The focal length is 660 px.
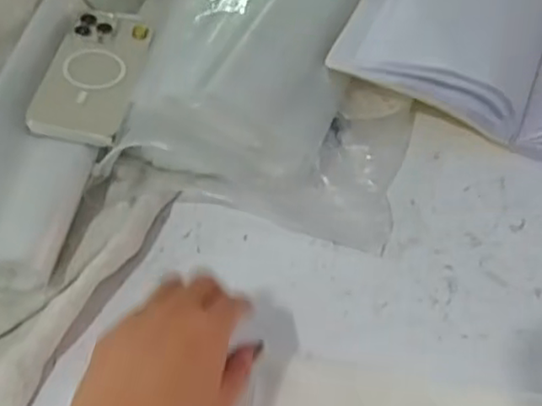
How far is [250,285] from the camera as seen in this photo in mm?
495

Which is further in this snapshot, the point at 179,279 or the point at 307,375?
the point at 307,375

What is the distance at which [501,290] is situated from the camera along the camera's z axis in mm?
483

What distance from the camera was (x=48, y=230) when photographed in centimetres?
47.9

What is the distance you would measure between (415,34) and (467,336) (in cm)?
26.4

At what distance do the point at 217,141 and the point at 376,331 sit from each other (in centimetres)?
19.1

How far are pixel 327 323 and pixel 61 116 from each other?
267 mm

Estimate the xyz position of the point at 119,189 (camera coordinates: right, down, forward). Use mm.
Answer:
(-126, -12, 545)

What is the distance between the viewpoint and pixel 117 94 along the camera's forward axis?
55.4cm

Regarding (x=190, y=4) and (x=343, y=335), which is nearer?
(x=343, y=335)

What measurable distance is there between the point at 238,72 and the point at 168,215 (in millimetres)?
130

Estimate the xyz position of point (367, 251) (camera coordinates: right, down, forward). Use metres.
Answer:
(0.073, 0.037, 0.508)

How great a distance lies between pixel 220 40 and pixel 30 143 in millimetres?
178

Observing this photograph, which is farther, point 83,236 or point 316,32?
point 316,32

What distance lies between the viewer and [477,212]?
533 millimetres

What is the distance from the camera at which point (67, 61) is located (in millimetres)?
568

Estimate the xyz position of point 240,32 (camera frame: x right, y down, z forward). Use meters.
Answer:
(-0.026, -0.146, 0.568)

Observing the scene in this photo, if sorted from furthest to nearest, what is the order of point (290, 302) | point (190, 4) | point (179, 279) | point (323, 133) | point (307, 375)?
point (190, 4), point (323, 133), point (290, 302), point (307, 375), point (179, 279)

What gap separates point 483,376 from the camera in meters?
0.434

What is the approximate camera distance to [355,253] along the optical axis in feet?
1.661

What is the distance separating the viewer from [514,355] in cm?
44.9

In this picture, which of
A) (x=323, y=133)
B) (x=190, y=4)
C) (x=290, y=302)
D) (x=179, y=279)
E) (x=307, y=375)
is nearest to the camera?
(x=179, y=279)

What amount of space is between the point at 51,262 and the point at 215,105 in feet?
0.566
